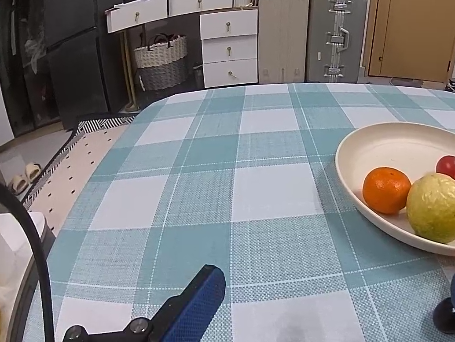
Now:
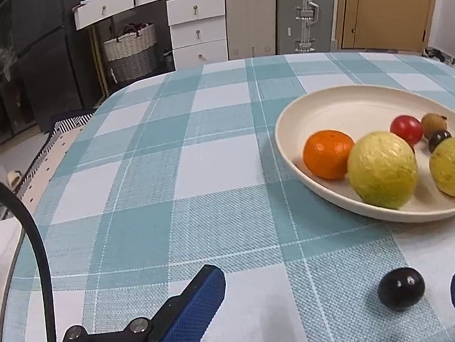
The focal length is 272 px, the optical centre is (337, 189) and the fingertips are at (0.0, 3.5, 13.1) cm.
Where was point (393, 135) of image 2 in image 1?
[448, 178]
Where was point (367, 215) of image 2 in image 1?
[422, 248]
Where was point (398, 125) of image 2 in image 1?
[444, 165]
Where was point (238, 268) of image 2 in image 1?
[304, 293]
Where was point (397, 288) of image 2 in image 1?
[449, 315]
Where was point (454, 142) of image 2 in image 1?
out of view
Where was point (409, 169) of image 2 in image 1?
out of view
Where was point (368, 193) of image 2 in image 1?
[427, 229]
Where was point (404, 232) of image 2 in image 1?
[451, 265]
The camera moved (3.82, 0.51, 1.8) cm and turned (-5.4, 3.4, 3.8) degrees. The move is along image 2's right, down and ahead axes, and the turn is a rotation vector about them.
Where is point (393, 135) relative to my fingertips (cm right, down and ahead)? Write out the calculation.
Match in image 1: (448, 178)
Lens distortion: too large to triangulate
Estimated depth ~ 20.4 cm
Right of the camera = (x - centre x) * depth / focal length = (393 - 337) * 20.4 / 272 = 4.2 cm
Down from the camera = (y - centre y) * depth / focal length = (135 - 189) * 20.4 / 272 = -4.0 cm
From the fingertips = (right, down, depth) - fingertips = (4.2, -4.0, 20.4) - (0.0, 3.5, 13.1) = (4.2, -7.5, 7.3) cm
Between the fingers? no
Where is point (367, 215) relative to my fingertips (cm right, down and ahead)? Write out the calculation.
Match in image 1: (422, 248)
Lens distortion: too large to triangulate
Estimated depth ~ 19.4 cm
Right of the camera = (x - centre x) * depth / focal length = (367 - 337) * 19.4 / 272 = 2.1 cm
Down from the camera = (y - centre y) * depth / focal length = (215 - 189) * 19.4 / 272 = 1.9 cm
From the fingertips = (right, down, depth) - fingertips = (2.1, 1.9, 19.4) - (0.0, 3.5, 13.1) = (2.1, -1.6, 6.3) cm
Between the fingers? no
